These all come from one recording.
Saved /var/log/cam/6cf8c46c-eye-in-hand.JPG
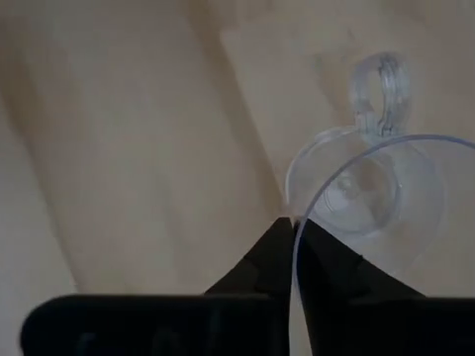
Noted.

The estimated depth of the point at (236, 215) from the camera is 0.191 meters.
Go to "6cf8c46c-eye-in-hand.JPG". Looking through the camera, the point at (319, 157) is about 0.183 meters away.
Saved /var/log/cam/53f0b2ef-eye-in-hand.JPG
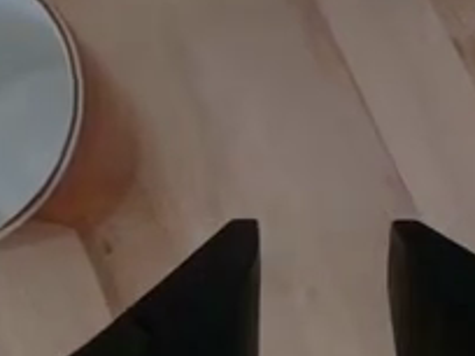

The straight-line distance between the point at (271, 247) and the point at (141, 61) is 0.102 meters.
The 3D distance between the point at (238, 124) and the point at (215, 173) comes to 0.024 meters.
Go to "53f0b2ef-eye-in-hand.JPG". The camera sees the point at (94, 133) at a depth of 0.338 meters.
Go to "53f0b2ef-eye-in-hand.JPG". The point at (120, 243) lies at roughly 0.331 meters from the camera.
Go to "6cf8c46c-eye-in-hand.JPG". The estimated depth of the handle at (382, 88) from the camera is 0.180 meters.
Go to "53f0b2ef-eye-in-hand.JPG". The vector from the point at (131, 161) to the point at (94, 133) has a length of 0.021 meters.
